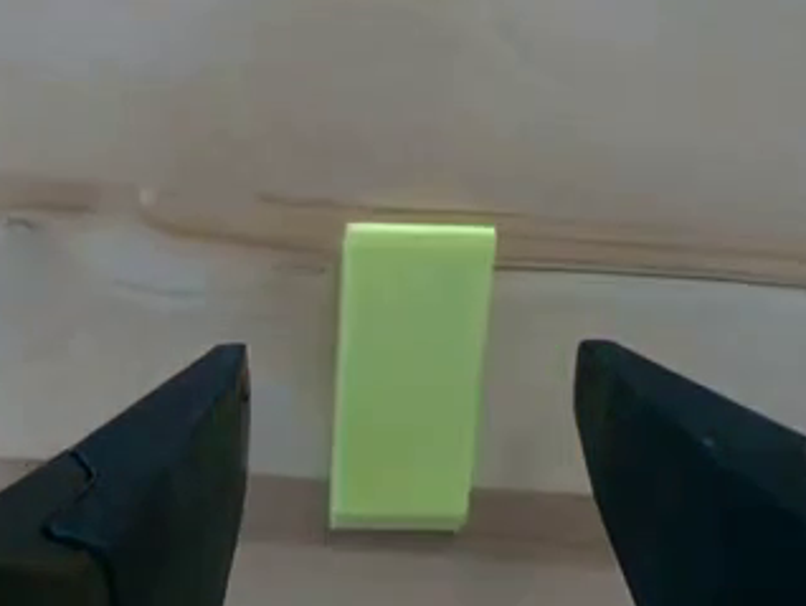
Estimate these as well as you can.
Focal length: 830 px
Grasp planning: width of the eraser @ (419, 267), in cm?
2.0 centimeters
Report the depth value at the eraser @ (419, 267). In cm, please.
11.3 centimeters
